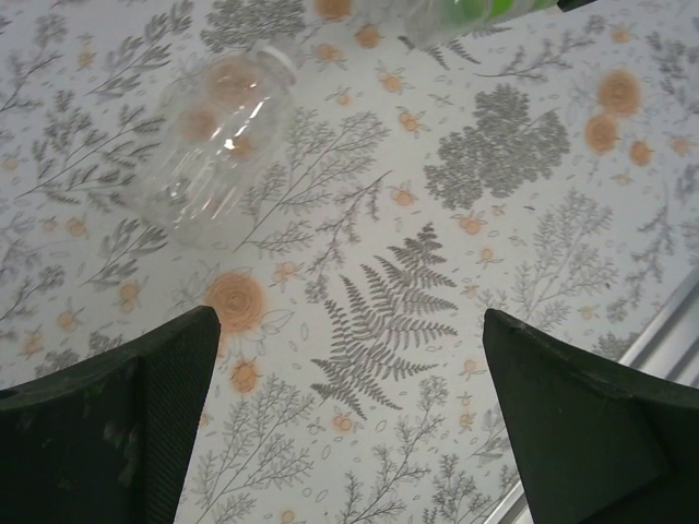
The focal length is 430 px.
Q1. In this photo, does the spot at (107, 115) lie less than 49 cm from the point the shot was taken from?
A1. Yes

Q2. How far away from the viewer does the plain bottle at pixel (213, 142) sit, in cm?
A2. 33.0 cm

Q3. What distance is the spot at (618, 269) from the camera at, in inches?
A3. 13.9 in

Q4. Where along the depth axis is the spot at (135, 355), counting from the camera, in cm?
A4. 10.0 cm

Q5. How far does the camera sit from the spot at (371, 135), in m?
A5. 0.342 m

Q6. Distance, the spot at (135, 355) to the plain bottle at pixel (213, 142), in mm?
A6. 262 mm

